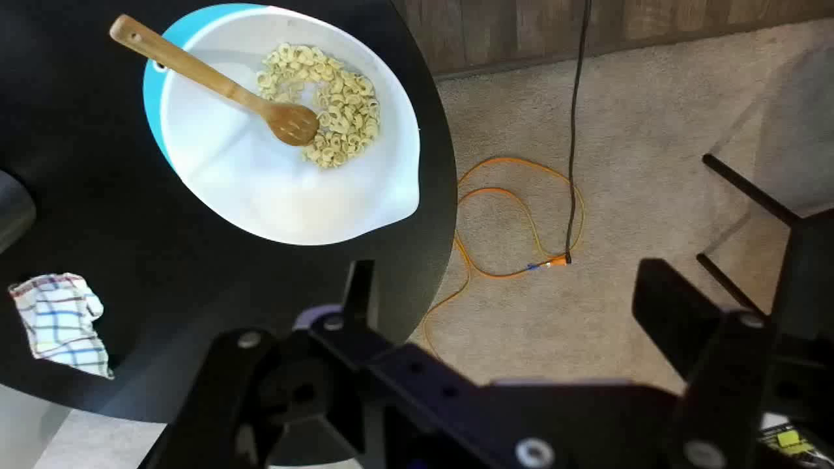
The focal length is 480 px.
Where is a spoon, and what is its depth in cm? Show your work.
Position in the image: (215, 81)
Edges: (110, 29), (314, 134)
Span in pixels = √((314 − 110)² + (134 − 29)²) = 229 px
Physical span ≈ 27.8 cm
Distance = focal length × physical span / span in pixels = 480 × 27.8 / 229 = 58.3 cm
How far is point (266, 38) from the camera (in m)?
0.57
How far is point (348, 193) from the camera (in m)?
0.67
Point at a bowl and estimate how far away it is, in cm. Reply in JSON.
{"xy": [293, 202], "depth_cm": 66.1}
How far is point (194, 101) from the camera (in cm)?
57.0
